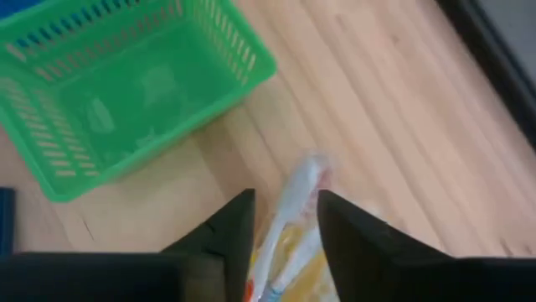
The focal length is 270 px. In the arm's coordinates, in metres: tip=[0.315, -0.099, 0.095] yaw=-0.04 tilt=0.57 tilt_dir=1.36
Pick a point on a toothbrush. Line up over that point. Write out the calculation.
Toothbrush: pixel (295, 208)
Spot straight below the gripper: (264, 203)
Error right in the image ~ 0.023 m
Error up in the image ~ -0.004 m
Image right, in the arm's axes = (cos(yaw), sin(yaw)) = (cos(-0.04), sin(-0.04)) = (0.999, -0.040)
Image up, in the arm's axes = (-sin(yaw), cos(yaw)) = (0.040, 0.999)
Move = error right * image right + error up * image up = 0.023 * (0.999, -0.040) + (-0.004) * (0.040, 0.999) = (0.023, -0.005) m
Target = tip + move = (0.315, -0.099) + (0.023, -0.005) = (0.338, -0.104) m
Distance to move = sqrt(0.023**2 + (-0.005)**2) = 0.024 m
Lined up already (within 0.02 m)? 0.024 >= 0.02, so no
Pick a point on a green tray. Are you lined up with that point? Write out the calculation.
Green tray: pixel (126, 70)
Spot straight below the gripper: (264, 203)
Error right in the image ~ -0.114 m
Error up in the image ~ 0.104 m
Image right, in the arm's axes = (cos(yaw), sin(yaw)) = (cos(-0.04), sin(-0.04)) = (0.999, -0.040)
Image up, in the arm's axes = (-sin(yaw), cos(yaw)) = (0.040, 0.999)
Move = error right * image right + error up * image up = -0.114 * (0.999, -0.040) + 0.104 * (0.040, 0.999) = (-0.110, 0.108) m
Target = tip + move = (0.315, -0.099) + (-0.110, 0.108) = (0.205, 0.009) m
Distance to move = sqrt((-0.110)**2 + 0.108**2) = 0.154 m
Lined up (within 0.02 m)? 0.154 >= 0.02, so no
